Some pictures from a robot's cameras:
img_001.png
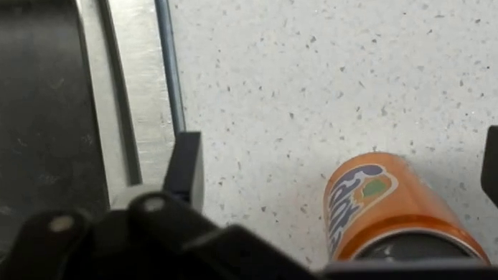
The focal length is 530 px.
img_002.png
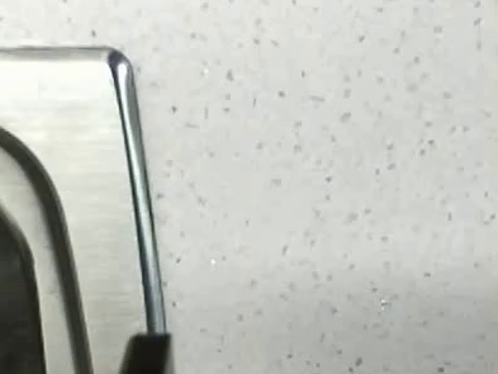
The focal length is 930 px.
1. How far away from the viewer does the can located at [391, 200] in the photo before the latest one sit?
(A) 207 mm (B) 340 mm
A
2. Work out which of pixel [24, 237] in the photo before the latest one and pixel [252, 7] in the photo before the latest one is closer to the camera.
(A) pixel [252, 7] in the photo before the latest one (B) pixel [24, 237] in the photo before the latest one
B
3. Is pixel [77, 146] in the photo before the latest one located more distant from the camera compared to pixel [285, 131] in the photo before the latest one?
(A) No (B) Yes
B
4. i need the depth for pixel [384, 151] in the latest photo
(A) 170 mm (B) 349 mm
B
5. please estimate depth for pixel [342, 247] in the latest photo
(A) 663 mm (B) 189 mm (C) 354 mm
C
